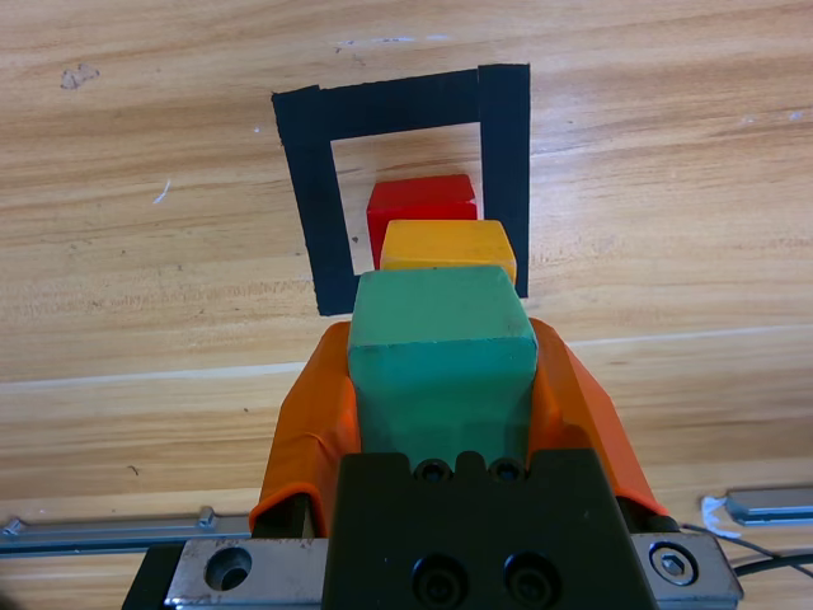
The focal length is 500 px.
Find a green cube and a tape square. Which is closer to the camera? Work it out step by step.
Green cube: pixel (441, 351), depth ~ 10.9 cm
Tape square: pixel (398, 97), depth ~ 19.9 cm
Depths: 10.9 < 19.9
Closer: green cube
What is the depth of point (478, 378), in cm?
11.2
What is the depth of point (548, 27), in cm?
18.5
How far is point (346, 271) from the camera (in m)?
0.237
